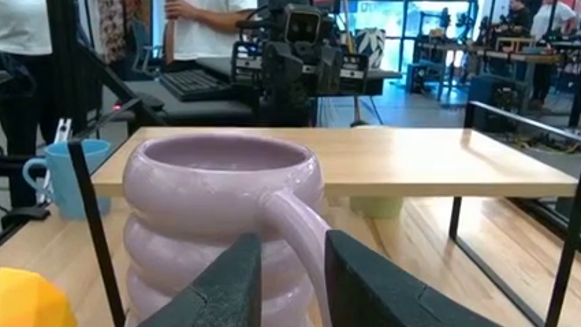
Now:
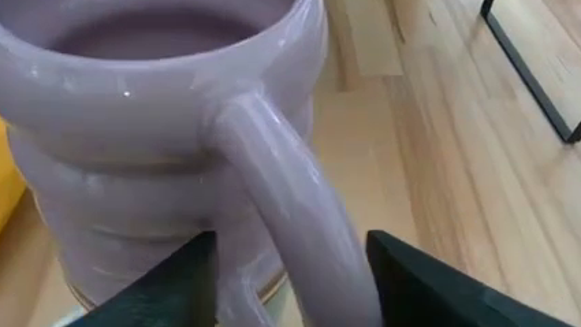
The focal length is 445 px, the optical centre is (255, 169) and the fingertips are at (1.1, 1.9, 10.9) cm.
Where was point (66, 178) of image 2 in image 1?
[166, 252]
